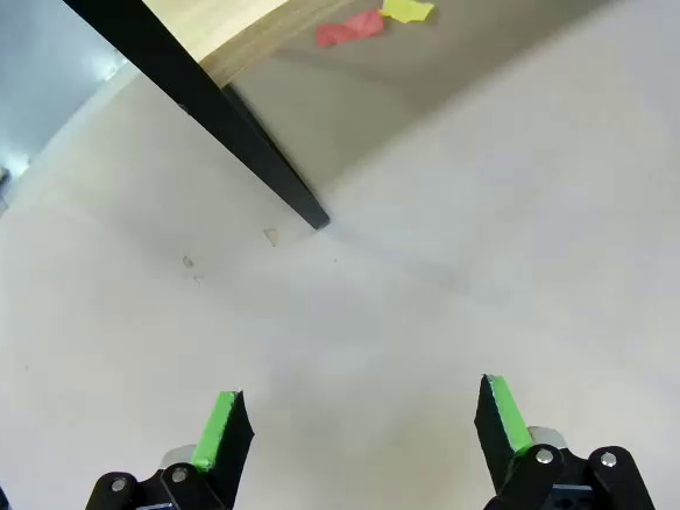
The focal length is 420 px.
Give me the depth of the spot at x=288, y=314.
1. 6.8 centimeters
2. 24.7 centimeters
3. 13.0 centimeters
2
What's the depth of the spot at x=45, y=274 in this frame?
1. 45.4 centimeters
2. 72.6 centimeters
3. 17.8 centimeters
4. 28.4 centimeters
4
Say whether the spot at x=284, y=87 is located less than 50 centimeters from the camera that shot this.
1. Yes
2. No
1
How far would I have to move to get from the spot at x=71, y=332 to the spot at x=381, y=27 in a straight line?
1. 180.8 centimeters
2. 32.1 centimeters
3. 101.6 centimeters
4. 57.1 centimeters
2
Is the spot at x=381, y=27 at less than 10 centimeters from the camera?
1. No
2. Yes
1
